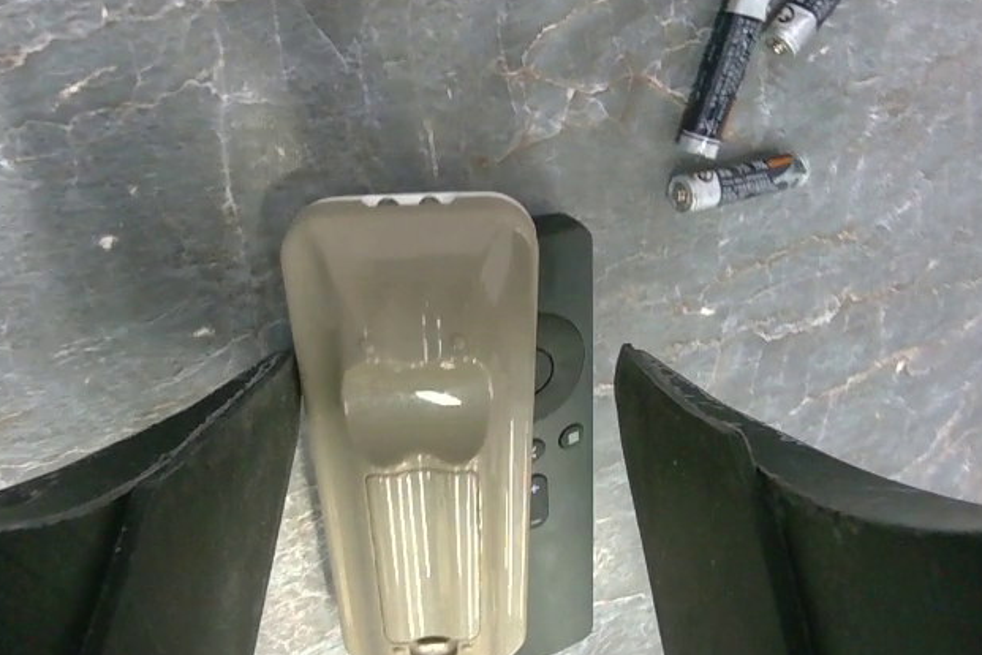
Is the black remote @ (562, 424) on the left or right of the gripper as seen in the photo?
right

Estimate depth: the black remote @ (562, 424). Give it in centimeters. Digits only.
17.9

